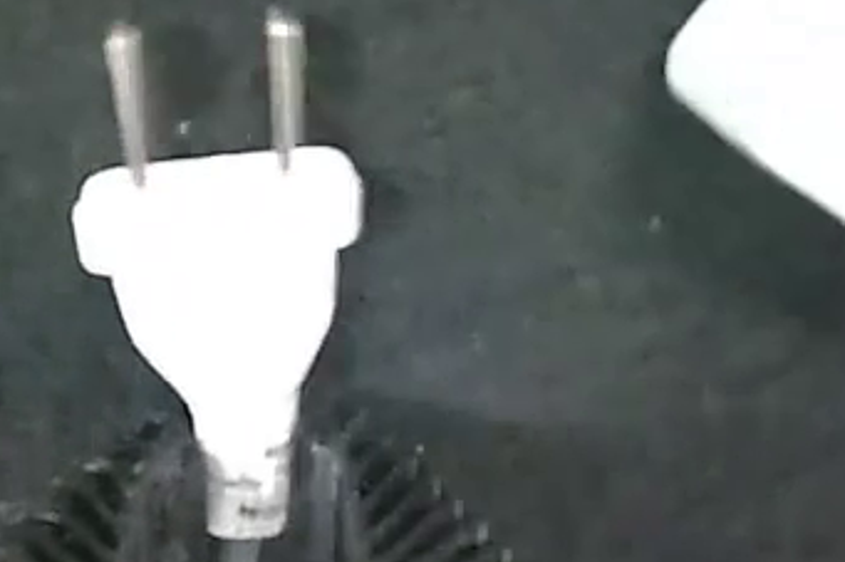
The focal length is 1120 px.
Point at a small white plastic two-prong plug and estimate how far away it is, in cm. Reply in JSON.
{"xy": [216, 251], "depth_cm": 10.0}
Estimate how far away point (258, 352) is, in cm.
10.6
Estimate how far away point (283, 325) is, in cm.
10.4
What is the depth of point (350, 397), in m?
0.115
